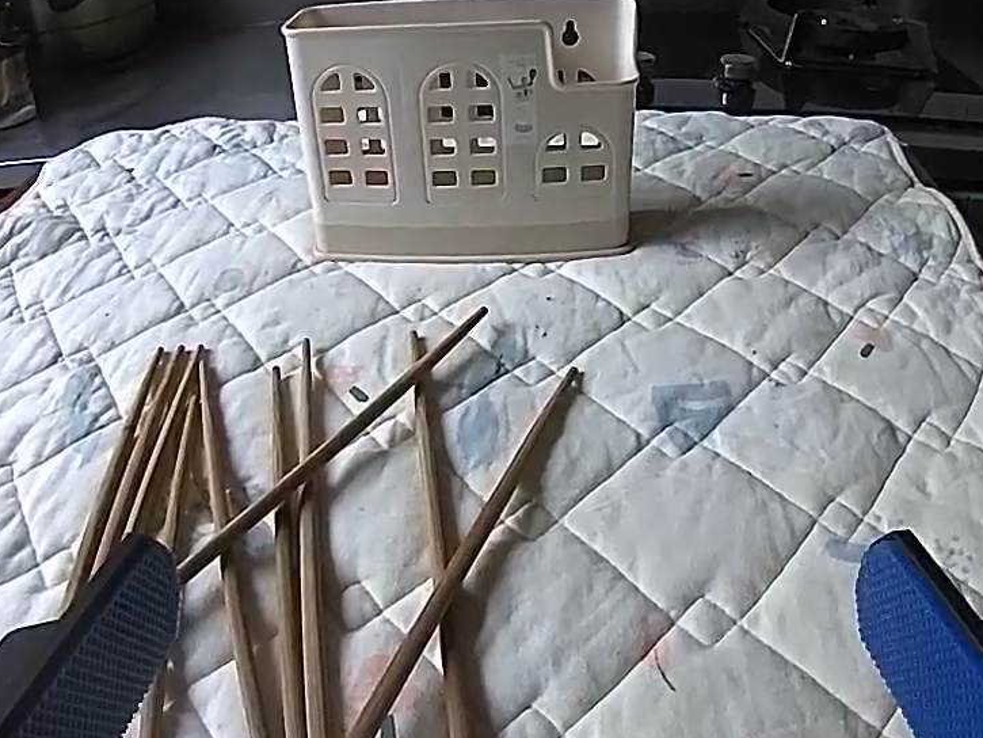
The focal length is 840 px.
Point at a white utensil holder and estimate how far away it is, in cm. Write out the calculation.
Pixel: (463, 128)
Edge pixels: (301, 127), (632, 127)
Apparent size = 632 - 301 = 331 px
Real size ≈ 18.8 cm
Distance from the camera = focal length · real size / apparent size = 840 · 18.8 / 331 = 47.7 cm
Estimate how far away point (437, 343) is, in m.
0.423
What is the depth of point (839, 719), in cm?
23.6
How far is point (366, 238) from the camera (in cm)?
49.7
